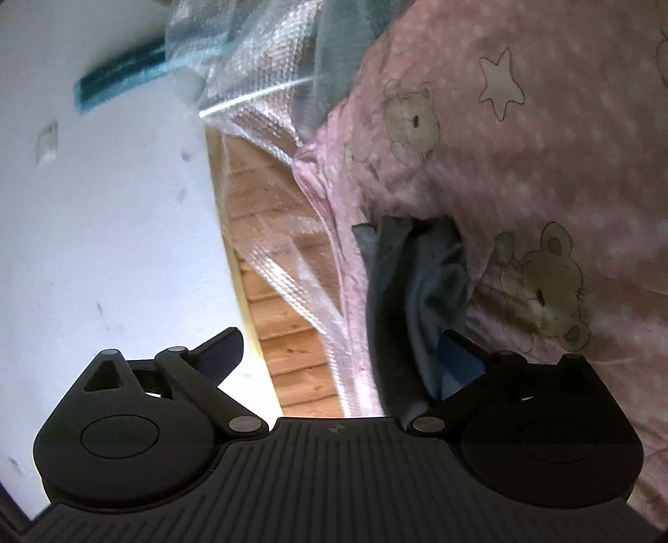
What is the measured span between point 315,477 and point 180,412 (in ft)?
0.115

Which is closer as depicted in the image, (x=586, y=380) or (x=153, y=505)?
(x=153, y=505)

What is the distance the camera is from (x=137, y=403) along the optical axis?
60 mm

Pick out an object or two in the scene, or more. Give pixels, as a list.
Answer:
- white wall (105, 209)
- grey garment (418, 284)

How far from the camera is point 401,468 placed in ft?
0.164

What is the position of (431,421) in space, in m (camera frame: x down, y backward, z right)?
(0.030, -0.063, 0.020)

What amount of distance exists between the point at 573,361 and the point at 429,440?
60mm

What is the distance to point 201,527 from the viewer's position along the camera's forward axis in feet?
0.114

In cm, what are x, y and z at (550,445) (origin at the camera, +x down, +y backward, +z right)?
(3.4, -4.9, 4.5)

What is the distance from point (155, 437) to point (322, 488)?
37 millimetres

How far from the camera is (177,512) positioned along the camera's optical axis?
0.120ft

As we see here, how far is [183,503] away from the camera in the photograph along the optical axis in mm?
39

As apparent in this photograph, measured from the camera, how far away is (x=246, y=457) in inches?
2.04

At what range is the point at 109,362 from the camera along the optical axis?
3.16 inches

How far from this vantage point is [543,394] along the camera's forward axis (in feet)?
0.209

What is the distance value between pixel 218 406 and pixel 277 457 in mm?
23

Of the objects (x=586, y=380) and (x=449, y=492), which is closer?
(x=449, y=492)
